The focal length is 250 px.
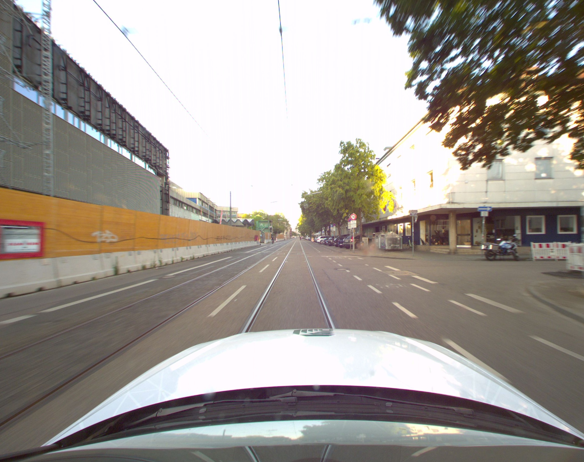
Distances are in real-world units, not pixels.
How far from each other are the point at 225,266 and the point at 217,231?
41.1ft

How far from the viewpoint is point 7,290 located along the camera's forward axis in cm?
740

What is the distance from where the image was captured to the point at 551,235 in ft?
52.2

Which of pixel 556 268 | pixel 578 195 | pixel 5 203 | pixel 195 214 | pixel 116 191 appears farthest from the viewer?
pixel 195 214

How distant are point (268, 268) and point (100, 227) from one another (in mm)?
7248

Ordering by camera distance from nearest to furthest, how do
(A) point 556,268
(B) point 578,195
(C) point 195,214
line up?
(A) point 556,268 < (B) point 578,195 < (C) point 195,214

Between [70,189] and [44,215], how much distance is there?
868 inches

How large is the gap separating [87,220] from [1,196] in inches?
115

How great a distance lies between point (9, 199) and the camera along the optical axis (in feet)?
25.0

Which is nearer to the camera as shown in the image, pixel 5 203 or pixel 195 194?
pixel 5 203

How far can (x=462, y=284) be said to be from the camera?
7.16 metres

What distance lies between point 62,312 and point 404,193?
25.8 metres

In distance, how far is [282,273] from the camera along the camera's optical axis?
34.0 ft

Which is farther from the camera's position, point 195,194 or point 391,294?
point 195,194

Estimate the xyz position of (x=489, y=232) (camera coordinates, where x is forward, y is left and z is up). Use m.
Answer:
(18.71, -15.98, -0.13)

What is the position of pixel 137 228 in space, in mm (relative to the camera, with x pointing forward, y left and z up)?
(13204, 7815, 89)

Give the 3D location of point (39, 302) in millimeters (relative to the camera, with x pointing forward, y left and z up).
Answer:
(6747, 6411, -1798)

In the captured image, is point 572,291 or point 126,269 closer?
point 572,291

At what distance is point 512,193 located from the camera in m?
16.3

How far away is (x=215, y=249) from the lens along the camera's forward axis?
24.9 meters

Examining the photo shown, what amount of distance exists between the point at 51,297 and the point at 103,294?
1.38m

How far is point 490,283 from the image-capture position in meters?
7.29

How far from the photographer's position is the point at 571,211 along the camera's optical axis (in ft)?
51.4
